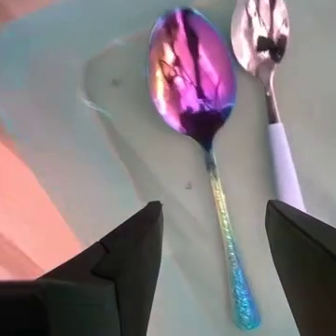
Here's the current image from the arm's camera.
I want to touch the iridescent spoon located at (x=203, y=121). How should I move, in my own frame?
A. 5 millimeters left, 22 millimeters up and 57 millimeters forward B. 5 millimeters left, 22 millimeters down and 57 millimeters forward
Answer: A
Find: distance between gripper tips and the white-handled spoon located at (x=271, y=89).
A. 57 millimeters B. 37 millimeters C. 86 millimeters D. 25 millimeters
Answer: C
